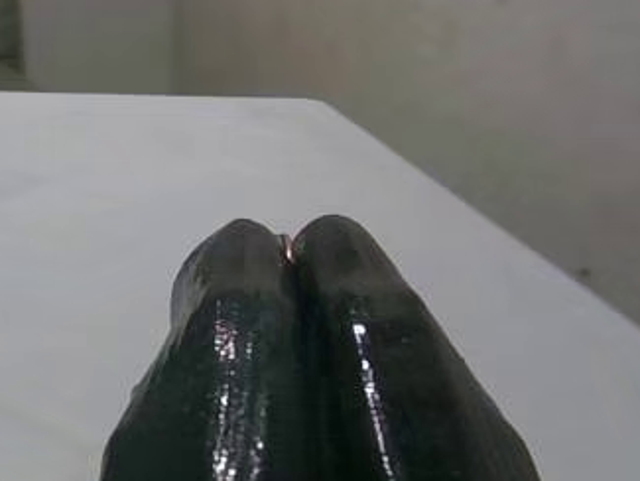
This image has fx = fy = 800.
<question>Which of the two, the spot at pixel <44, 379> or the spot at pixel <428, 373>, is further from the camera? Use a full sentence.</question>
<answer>Between the spot at pixel <44, 379> and the spot at pixel <428, 373>, the greater distance from the camera belongs to the spot at pixel <44, 379>.</answer>
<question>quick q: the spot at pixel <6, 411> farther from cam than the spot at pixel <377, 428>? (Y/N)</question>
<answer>Y.</answer>
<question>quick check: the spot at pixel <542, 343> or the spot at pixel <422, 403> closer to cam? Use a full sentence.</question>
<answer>When the spot at pixel <542, 343> and the spot at pixel <422, 403> are compared by distance to the camera, the closer is the spot at pixel <422, 403>.</answer>
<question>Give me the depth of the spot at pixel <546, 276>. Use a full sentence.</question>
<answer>In this image, the depth of the spot at pixel <546, 276> is roughly 20.9 inches.</answer>
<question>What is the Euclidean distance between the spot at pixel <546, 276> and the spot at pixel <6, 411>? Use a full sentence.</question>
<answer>The vector from the spot at pixel <546, 276> to the spot at pixel <6, 411> has a length of 13.6 inches.</answer>
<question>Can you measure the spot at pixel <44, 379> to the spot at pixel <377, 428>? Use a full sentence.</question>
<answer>The estimated distance from the spot at pixel <377, 428> to the spot at pixel <44, 379> is 12.2 inches.</answer>
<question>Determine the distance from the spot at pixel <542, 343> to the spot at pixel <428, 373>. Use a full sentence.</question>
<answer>The estimated distance from the spot at pixel <428, 373> to the spot at pixel <542, 343> is 15.4 inches.</answer>
